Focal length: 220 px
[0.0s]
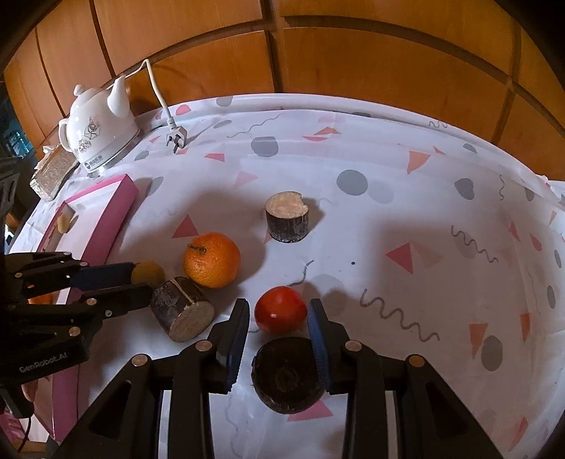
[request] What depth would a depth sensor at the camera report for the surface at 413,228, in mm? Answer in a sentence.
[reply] The surface at 413,228 sits 163 mm from the camera.
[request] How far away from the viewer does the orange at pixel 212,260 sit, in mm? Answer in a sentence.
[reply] Along the camera's viewing axis, the orange at pixel 212,260 is 128 mm out.
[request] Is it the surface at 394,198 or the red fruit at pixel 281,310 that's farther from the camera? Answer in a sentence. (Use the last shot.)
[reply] Of the two, the surface at 394,198 and the red fruit at pixel 281,310, the farther is the surface at 394,198.
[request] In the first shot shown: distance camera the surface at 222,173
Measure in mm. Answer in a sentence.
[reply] Measured from the camera, the surface at 222,173 is 217 mm away.
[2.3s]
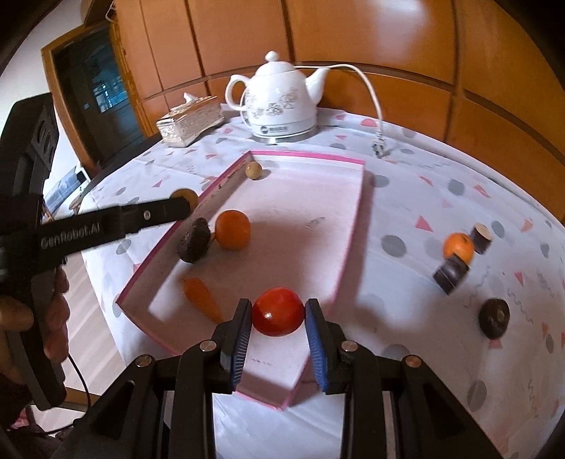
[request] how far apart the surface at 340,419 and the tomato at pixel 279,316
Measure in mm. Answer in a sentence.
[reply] Measured in 3D, the distance from the surface at 340,419 to the tomato at pixel 279,316 is 98 mm.
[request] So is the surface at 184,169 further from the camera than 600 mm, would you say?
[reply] no
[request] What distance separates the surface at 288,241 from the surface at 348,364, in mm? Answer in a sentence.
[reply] distance from the surface at 288,241 to the surface at 348,364 is roughly 167 mm
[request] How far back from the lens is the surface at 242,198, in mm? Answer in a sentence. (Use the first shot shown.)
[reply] The camera is separated from the surface at 242,198 by 198 mm.
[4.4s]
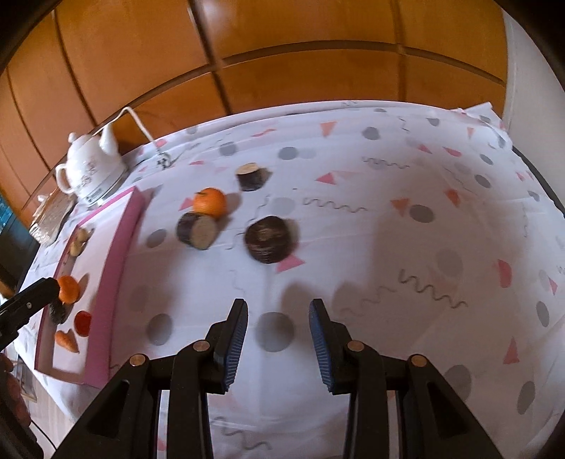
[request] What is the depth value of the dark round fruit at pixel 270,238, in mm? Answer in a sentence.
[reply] Relative to the camera, the dark round fruit at pixel 270,238 sits at a depth of 181 mm.
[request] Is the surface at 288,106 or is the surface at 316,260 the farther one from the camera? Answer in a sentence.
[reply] In terms of distance to the camera, between the surface at 288,106 and the surface at 316,260 the larger belongs to the surface at 288,106.
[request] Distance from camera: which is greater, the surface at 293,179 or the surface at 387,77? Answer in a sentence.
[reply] Between the surface at 293,179 and the surface at 387,77, the more distant from the lens is the surface at 387,77.
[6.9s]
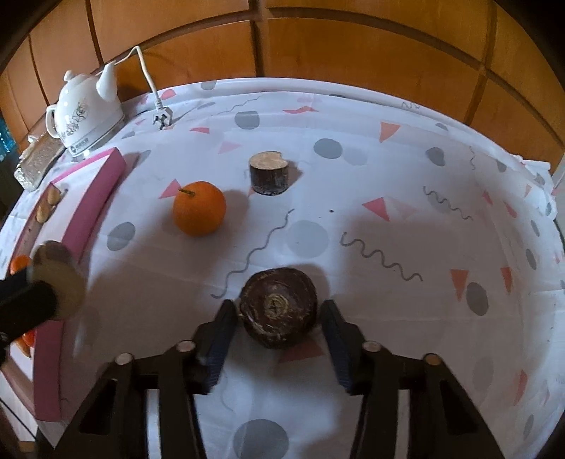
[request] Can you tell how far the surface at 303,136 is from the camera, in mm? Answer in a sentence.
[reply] The surface at 303,136 is at a depth of 218 mm.
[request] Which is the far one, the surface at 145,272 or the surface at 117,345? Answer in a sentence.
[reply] Of the pair the surface at 145,272 and the surface at 117,345, the one farther out is the surface at 145,272.
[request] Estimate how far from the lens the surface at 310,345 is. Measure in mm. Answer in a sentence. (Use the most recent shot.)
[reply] The camera is separated from the surface at 310,345 by 114 mm.
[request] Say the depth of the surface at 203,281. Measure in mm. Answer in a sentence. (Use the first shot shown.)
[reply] The surface at 203,281 has a depth from the camera of 130 mm.
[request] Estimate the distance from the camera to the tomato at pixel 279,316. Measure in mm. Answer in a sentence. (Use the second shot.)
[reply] From the lens, the tomato at pixel 279,316 is about 115 mm away.
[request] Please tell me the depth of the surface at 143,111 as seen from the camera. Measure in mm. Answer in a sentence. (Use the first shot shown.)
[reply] Seen from the camera, the surface at 143,111 lies at a depth of 353 mm.
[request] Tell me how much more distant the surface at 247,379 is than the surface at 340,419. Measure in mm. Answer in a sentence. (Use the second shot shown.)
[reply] How much farther the surface at 247,379 is than the surface at 340,419 from the camera: 29 mm.
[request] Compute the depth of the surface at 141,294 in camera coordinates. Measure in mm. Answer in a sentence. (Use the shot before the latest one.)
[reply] Measured from the camera, the surface at 141,294 is 192 mm away.
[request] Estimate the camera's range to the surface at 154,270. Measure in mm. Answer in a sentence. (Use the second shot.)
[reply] Looking through the camera, the surface at 154,270 is about 213 mm away.
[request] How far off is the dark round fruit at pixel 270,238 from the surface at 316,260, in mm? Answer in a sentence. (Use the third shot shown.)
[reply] In the real scene, the surface at 316,260 and the dark round fruit at pixel 270,238 are separated by 43 mm, point to point.
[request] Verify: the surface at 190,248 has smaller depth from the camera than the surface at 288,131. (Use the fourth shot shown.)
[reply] yes
